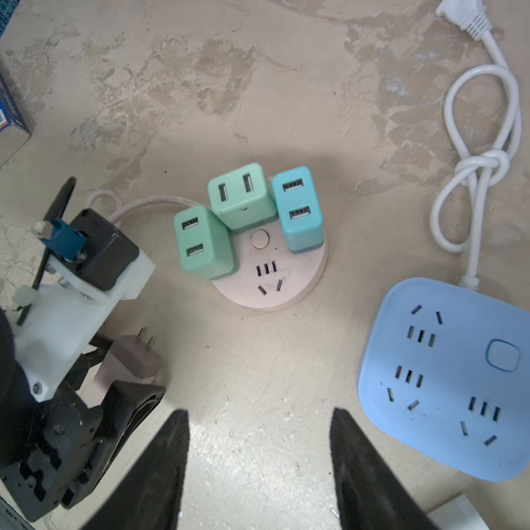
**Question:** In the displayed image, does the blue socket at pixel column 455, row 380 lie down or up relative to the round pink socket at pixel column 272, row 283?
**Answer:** down

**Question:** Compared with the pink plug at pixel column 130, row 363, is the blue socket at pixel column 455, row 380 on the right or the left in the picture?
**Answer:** right

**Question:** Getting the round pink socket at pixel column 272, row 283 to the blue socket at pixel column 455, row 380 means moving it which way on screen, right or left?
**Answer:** right

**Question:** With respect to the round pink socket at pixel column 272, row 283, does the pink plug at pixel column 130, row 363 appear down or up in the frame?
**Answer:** down

